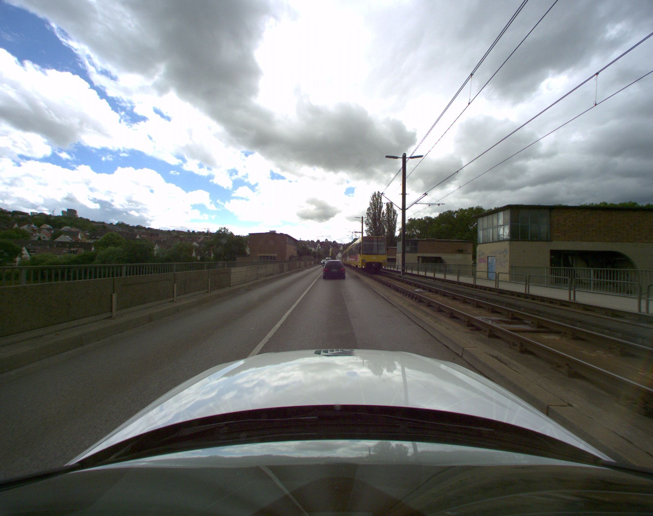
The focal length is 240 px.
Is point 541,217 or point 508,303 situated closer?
point 508,303

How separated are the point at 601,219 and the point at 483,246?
7.32 metres

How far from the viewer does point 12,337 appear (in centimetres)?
382

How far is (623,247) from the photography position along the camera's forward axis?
1709 centimetres

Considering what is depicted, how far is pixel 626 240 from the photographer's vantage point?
17139 millimetres

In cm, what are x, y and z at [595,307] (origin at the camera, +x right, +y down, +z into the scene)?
(786, 150, 726)

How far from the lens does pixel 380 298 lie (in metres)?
9.40

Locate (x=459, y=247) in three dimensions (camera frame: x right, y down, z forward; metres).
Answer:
(23.39, -1.64, 44.35)

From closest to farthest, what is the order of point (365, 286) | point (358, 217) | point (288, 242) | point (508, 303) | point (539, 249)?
point (508, 303), point (365, 286), point (539, 249), point (358, 217), point (288, 242)

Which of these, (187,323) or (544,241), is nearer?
(187,323)

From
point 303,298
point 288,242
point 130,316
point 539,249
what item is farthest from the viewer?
point 288,242

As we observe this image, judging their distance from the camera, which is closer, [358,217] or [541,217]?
[541,217]

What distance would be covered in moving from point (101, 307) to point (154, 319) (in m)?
1.08

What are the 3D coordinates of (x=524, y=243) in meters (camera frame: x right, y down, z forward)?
(13.61, -0.92, 17.19)

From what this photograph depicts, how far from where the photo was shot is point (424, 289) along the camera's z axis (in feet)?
39.3

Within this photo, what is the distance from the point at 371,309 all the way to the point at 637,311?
8083 millimetres

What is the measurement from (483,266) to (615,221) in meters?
8.59

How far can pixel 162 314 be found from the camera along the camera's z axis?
21.4 feet

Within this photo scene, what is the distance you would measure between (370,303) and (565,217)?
1800 cm

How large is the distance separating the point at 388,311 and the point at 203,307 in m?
6.00

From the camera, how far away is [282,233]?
241 ft

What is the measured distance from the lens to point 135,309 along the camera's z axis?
244 inches

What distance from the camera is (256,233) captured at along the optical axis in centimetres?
7292
